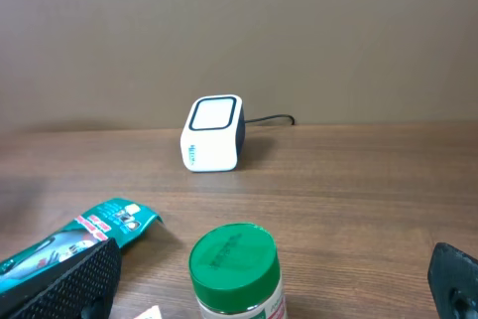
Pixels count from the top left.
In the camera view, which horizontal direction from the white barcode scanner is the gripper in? right
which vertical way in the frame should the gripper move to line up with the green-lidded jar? down
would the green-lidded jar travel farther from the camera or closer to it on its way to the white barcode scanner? farther
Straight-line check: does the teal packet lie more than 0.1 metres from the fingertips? yes
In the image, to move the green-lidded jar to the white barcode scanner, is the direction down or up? up
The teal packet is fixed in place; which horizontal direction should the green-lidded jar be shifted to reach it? left
